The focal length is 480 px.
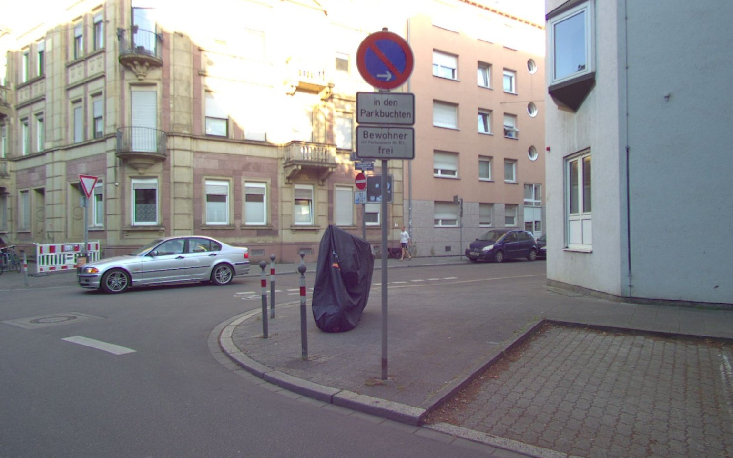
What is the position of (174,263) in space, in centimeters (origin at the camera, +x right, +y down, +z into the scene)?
(-503, 88, 1234)

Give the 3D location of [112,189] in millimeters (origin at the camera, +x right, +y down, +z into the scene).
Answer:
(-9866, -1480, 18156)

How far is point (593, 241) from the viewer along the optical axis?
1013 cm

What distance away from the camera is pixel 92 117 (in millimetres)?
19587

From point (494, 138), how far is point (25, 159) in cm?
2524

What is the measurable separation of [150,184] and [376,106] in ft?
52.7

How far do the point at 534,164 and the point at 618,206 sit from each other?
2306cm

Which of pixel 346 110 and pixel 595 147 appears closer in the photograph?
pixel 346 110

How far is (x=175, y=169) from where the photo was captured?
18301 millimetres

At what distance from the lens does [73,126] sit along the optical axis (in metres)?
20.6

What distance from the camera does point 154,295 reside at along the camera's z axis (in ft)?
37.2

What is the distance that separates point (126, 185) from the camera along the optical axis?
18028 mm

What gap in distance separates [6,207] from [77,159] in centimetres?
735

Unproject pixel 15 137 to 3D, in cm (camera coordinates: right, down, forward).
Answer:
(-1789, -454, 2364)

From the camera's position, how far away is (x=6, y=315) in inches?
334

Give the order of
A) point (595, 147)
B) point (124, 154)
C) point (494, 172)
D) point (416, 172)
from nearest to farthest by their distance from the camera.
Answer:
1. point (595, 147)
2. point (124, 154)
3. point (416, 172)
4. point (494, 172)

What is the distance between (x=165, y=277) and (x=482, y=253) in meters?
15.4

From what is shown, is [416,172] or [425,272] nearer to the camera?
[425,272]

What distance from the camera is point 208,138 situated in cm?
1906

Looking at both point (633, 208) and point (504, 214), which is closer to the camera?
point (633, 208)

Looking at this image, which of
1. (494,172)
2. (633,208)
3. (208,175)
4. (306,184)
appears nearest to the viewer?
(633,208)

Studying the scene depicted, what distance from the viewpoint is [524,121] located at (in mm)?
30343

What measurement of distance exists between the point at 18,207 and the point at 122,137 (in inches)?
394
